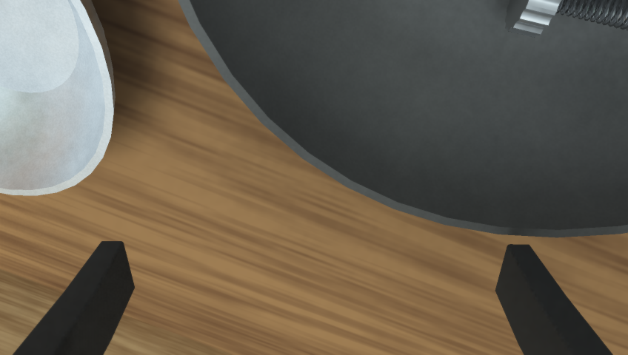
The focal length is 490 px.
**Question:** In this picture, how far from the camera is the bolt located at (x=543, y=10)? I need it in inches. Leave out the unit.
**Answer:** 4.8

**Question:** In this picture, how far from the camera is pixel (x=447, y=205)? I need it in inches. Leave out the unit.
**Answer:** 5.7

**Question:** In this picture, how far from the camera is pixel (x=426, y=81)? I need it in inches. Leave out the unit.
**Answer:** 6.1

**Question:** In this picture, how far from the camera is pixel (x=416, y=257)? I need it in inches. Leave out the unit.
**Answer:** 8.9

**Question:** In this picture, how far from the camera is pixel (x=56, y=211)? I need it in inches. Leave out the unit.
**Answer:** 10.3

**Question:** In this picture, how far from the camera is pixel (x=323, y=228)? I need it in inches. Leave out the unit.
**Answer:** 8.9

